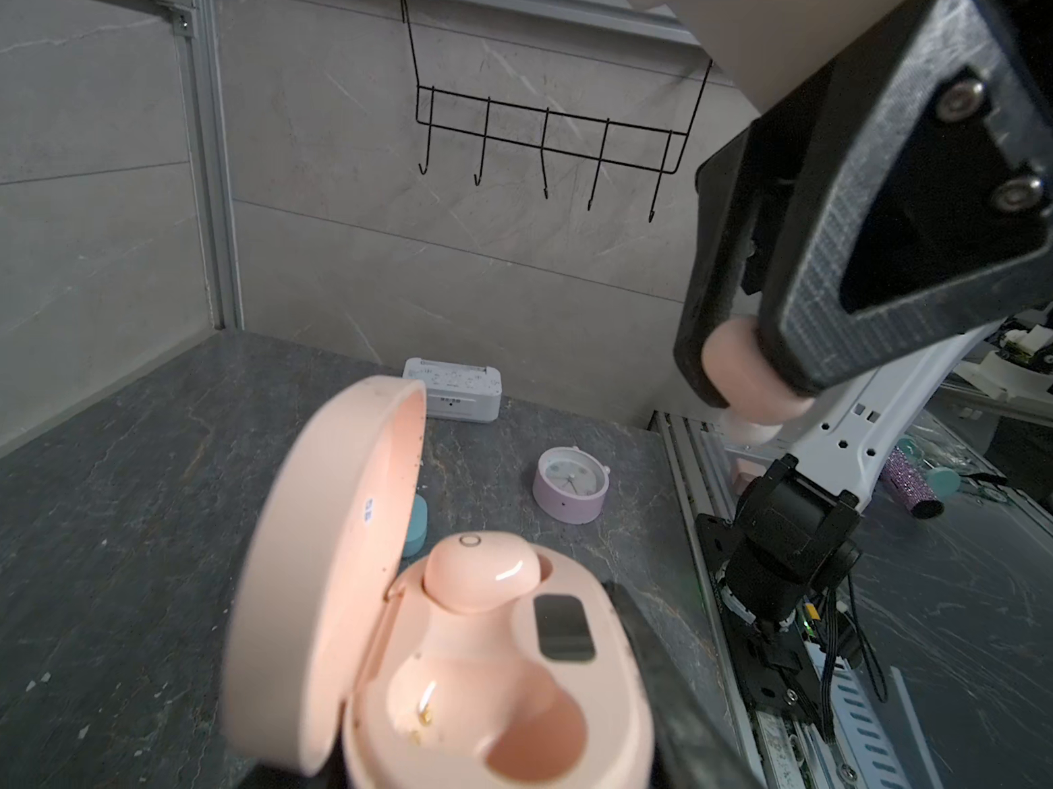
The physical width of the lilac clock seen at (571, 483) comes out to 8.3 cm.
Of the open peach charging case seen at (486, 688) and the lilac clock seen at (571, 483), nearest the camera position is the open peach charging case.
